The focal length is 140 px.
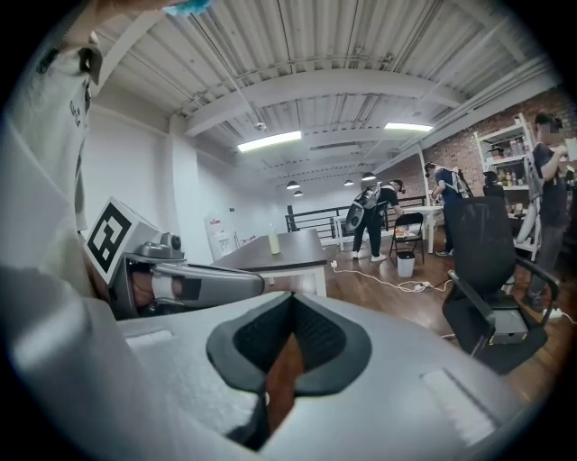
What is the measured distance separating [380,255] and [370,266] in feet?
1.042

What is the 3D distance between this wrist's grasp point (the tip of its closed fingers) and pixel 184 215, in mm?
2016

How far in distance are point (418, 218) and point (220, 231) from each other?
3.024 meters

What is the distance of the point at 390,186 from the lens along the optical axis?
1.599 metres

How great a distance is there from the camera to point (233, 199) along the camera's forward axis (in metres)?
3.148

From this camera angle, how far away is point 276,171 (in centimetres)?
470.7

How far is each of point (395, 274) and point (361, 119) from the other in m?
3.041

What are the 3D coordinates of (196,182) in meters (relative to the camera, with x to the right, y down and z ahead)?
(-1.456, -0.710, 1.784)

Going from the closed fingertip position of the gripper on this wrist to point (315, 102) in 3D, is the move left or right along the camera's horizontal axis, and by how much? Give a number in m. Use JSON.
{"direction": "right", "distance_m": 0.389}

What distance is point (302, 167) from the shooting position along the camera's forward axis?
455.5cm

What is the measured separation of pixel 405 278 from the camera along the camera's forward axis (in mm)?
1267

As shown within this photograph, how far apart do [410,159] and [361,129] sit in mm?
1926

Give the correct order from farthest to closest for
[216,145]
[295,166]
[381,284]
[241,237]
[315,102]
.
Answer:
[295,166], [241,237], [216,145], [315,102], [381,284]

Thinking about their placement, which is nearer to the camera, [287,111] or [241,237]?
[287,111]

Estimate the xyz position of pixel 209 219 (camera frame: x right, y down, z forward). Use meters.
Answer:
(-1.416, -0.161, 2.131)

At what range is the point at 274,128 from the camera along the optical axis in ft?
7.894

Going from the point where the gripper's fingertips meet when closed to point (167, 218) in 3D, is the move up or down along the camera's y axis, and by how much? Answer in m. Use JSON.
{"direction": "up", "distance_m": 0.191}

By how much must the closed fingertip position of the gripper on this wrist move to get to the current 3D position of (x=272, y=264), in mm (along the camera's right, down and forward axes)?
(-92, 129, 569)

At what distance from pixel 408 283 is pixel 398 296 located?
291 mm

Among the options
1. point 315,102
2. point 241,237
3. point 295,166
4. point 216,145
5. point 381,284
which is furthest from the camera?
point 295,166

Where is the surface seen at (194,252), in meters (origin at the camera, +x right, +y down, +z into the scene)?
(-1.334, 0.328, 1.615)

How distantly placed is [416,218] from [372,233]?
0.638 m

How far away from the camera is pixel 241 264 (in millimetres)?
756

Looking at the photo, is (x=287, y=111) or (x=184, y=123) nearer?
(x=184, y=123)

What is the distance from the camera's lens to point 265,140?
1994 mm

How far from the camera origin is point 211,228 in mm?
2140

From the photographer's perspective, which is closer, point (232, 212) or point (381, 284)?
point (381, 284)
